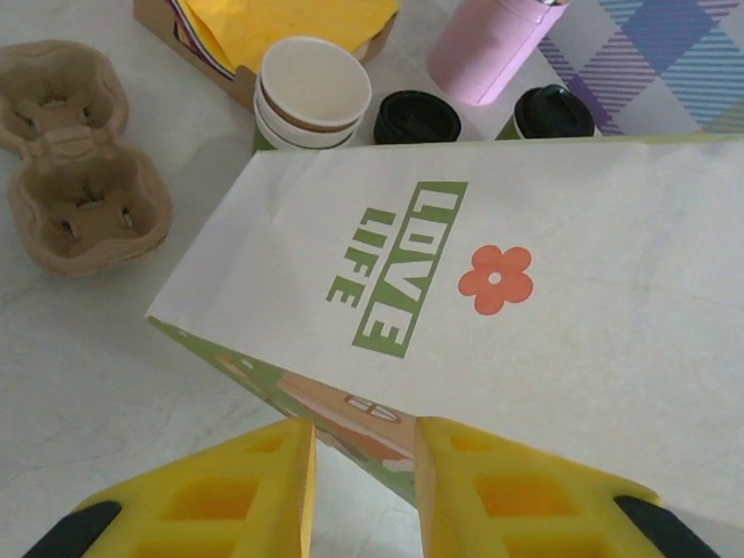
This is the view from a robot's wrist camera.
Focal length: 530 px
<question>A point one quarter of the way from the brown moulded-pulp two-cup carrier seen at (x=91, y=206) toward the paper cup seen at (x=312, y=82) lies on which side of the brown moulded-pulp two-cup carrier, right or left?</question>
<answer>Right</answer>
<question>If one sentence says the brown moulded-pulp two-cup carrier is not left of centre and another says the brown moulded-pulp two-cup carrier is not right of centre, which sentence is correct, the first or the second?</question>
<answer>The second</answer>
